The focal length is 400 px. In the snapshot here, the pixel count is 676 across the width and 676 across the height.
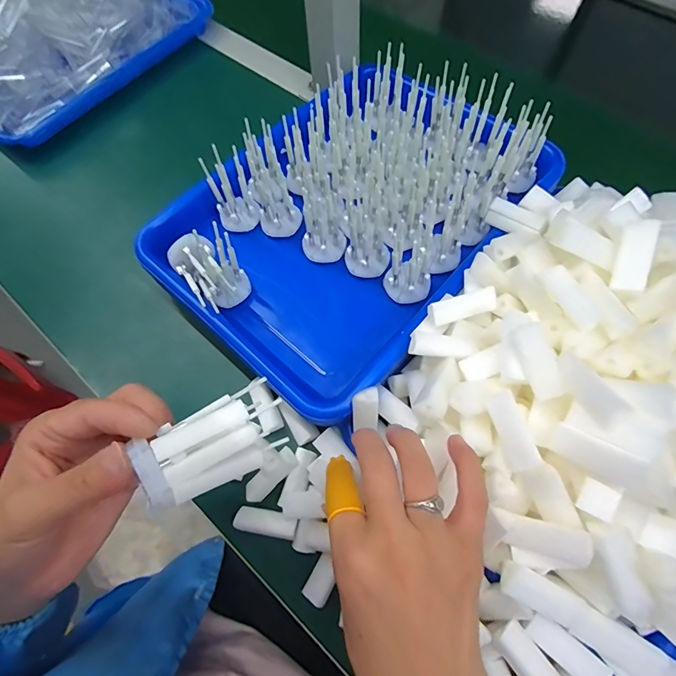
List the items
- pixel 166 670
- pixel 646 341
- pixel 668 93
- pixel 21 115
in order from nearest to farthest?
pixel 646 341 < pixel 166 670 < pixel 21 115 < pixel 668 93

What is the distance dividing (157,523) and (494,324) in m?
0.876

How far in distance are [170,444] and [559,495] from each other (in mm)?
211

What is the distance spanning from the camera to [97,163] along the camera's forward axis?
513 millimetres

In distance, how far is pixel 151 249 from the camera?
1.151ft

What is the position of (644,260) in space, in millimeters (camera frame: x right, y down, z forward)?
(186, -47, 244)

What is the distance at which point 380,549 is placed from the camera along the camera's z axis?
7.58 inches

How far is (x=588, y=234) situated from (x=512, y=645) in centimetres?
25.6

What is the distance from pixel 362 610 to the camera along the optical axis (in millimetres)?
190

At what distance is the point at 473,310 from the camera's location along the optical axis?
11.14 inches

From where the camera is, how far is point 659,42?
1.305m

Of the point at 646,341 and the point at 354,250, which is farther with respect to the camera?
the point at 354,250

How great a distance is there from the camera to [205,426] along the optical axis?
192 millimetres

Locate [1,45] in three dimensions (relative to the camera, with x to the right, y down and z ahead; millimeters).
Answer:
(-405, -352, 482)

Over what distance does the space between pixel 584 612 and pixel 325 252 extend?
0.308m

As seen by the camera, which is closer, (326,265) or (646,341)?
(646,341)

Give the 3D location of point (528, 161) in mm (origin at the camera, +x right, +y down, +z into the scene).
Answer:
(173, -161, 365)

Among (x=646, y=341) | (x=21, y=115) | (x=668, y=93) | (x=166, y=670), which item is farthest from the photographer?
(x=668, y=93)

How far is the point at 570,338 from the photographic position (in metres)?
0.251

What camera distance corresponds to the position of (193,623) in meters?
0.316

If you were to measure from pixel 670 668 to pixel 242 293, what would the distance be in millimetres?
364

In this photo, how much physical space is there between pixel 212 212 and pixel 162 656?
34.9 cm
